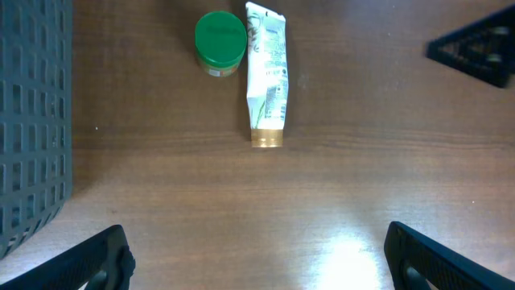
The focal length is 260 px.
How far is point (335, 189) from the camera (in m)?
0.451
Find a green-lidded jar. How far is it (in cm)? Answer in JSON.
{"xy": [220, 31], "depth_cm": 32.9}
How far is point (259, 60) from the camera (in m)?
0.383
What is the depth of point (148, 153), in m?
0.399
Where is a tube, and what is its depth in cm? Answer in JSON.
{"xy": [267, 87], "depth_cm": 38.6}
